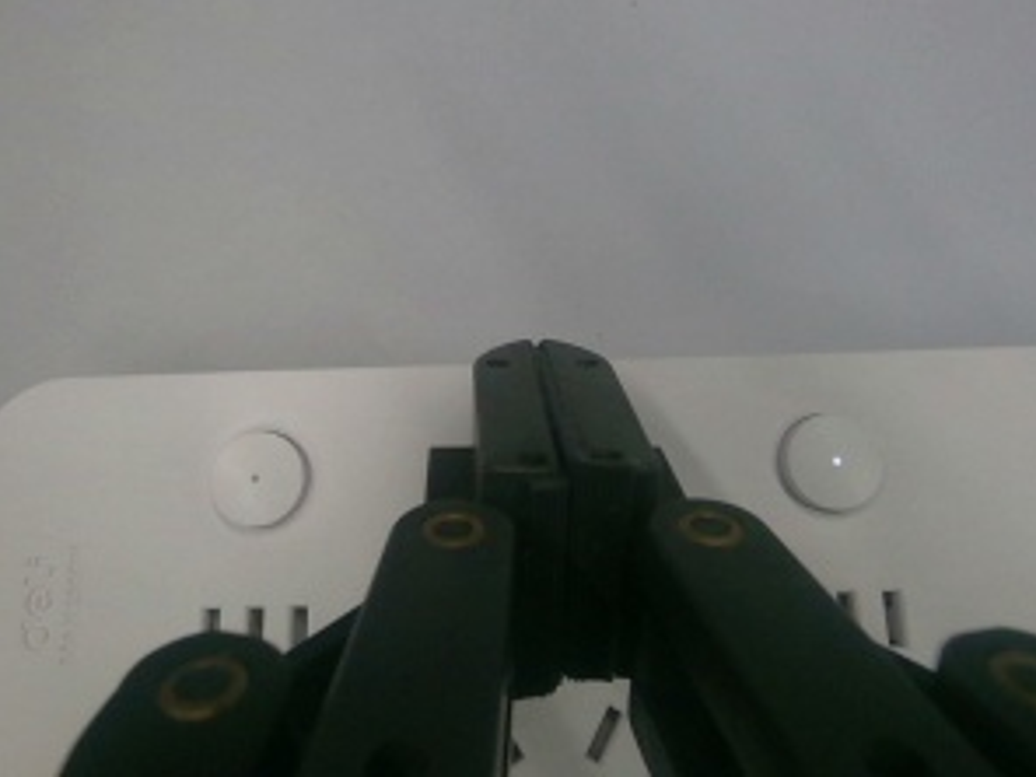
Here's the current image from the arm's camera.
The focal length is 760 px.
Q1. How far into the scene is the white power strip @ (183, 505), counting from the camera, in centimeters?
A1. Roughly 11.3 cm.

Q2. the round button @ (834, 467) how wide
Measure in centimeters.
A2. Roughly 1.4 cm.

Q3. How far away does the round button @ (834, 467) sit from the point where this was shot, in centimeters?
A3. Roughly 11.0 cm.

